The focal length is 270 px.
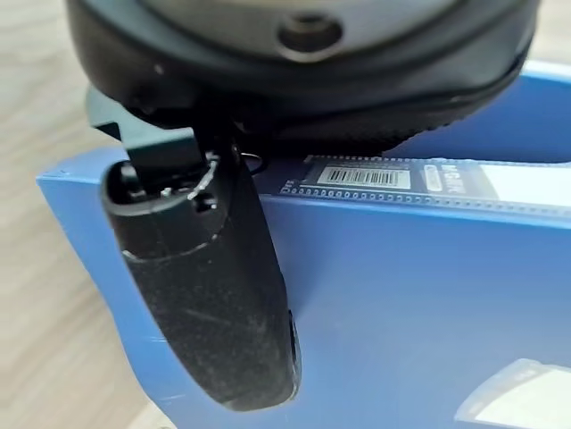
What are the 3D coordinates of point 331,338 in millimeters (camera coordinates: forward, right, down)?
(113, 20, 48)

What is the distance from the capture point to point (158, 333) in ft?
0.442

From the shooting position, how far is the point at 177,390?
0.160 m

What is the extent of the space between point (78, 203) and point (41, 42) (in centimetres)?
8.9

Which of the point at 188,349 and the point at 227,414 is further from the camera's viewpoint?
the point at 227,414

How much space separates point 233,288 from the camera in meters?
0.064

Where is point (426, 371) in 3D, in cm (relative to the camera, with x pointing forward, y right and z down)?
(11.5, 6.1, 6.4)

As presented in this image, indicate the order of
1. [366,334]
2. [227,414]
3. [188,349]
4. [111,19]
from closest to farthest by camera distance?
[111,19] → [188,349] → [366,334] → [227,414]

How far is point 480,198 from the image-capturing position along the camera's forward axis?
0.278 ft

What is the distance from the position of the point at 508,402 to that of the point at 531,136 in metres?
0.134

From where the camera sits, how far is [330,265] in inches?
3.78

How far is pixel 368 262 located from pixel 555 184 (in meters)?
0.067

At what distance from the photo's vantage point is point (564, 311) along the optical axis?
9.0cm

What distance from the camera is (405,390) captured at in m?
0.124

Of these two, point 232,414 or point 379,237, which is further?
point 232,414

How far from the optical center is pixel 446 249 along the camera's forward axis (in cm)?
8.8

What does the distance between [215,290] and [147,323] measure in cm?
9.1

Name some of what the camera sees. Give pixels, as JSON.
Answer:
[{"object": "blue folder", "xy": [401, 296]}]
